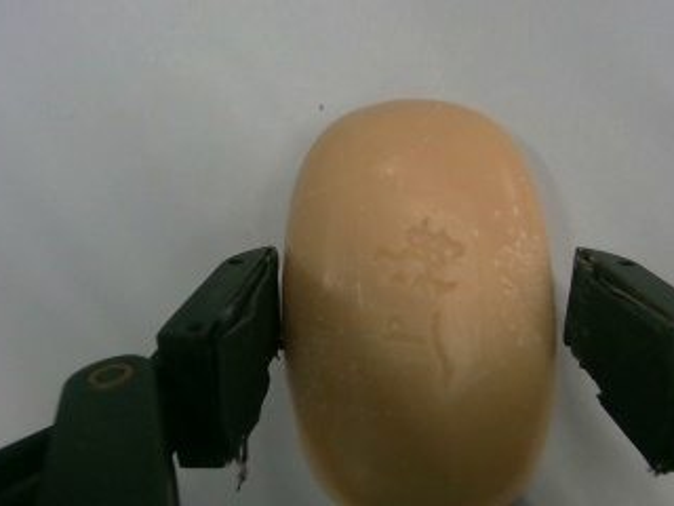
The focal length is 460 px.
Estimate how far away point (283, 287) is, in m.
0.09
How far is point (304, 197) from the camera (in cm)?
8.7
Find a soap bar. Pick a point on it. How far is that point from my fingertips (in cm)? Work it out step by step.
Where the fingertips would meet: pixel (420, 279), depth ≈ 11.2 cm
Soap bar: pixel (420, 342), depth ≈ 7.5 cm
Forward = object depth - fingertip depth = 7.5 - 11.2 = -3.7 cm
Right of the fingertips ≈ -0.3 cm
Down from the fingertips ≈ 0.8 cm
Straight-line distance = √(forward² + right² + down²) = √((-3.7)² + (-0.3)² + 0.8²) = 3.8 cm
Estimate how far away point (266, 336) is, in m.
0.08
